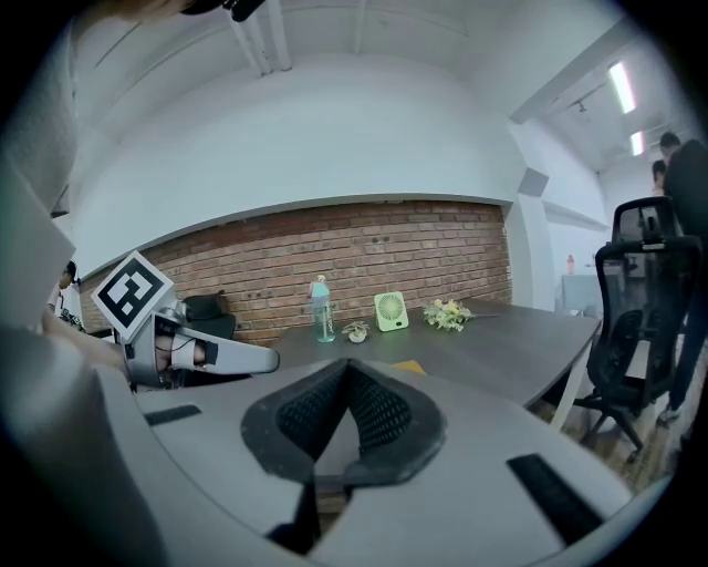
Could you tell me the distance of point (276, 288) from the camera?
924 mm

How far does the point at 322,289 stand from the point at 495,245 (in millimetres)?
1316

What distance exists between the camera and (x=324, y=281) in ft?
2.229

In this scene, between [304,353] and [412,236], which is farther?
[412,236]

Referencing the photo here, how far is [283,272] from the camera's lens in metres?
0.927

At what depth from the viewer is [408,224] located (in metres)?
0.986

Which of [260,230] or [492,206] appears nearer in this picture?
[260,230]

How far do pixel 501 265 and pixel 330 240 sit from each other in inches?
51.65

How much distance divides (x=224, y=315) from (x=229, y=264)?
12.73 inches

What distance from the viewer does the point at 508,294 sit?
3.517 feet

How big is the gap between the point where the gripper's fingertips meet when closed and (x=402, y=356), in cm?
43.3

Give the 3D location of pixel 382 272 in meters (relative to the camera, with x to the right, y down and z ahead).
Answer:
(0.168, -0.042, 0.976)

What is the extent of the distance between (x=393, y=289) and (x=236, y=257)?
98.1 cm

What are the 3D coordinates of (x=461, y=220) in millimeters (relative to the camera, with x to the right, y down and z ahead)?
(759, -415, 1020)

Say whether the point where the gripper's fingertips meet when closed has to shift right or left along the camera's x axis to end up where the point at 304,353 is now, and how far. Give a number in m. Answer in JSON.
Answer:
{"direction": "left", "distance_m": 0.172}

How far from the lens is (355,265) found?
96.3 cm

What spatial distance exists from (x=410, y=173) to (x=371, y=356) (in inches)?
38.03

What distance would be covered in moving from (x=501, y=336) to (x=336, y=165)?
1.069 metres

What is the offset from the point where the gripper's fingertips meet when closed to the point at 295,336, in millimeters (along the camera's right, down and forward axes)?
(-277, 222, 665)

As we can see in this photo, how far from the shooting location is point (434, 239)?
39.46 inches

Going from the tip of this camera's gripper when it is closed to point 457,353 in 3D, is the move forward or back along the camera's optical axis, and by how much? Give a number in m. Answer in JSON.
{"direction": "forward", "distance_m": 0.310}

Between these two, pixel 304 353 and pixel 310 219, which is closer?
pixel 304 353

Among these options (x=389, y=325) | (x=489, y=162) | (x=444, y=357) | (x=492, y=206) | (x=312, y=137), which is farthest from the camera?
(x=492, y=206)

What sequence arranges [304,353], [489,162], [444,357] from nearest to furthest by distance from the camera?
[444,357] → [304,353] → [489,162]

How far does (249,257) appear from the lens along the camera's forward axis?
906mm

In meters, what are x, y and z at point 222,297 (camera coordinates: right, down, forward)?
(-0.796, 0.105, 0.862)

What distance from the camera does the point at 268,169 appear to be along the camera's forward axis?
775mm
